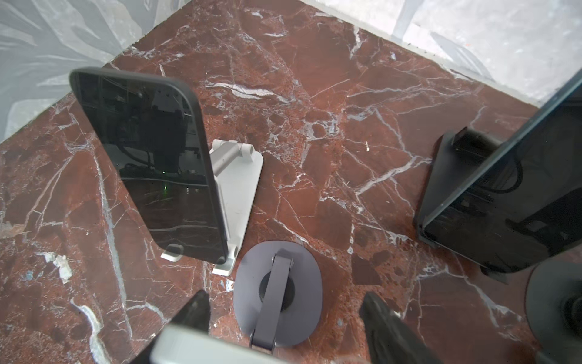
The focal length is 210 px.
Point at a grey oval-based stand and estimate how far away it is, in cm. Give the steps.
Pixel: (283, 258)
Edges: (233, 295), (322, 295)
Apparent span = 322 − 233 = 89 px
Actual span ≈ 8.3 cm
Distance = focal length × actual span / apparent span = 210 × 8.3 / 89 = 19.6 cm
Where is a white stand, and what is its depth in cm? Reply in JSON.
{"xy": [237, 191], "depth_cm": 22.0}
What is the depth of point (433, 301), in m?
0.180
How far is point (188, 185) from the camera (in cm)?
13.5
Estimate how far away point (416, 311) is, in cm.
17.9
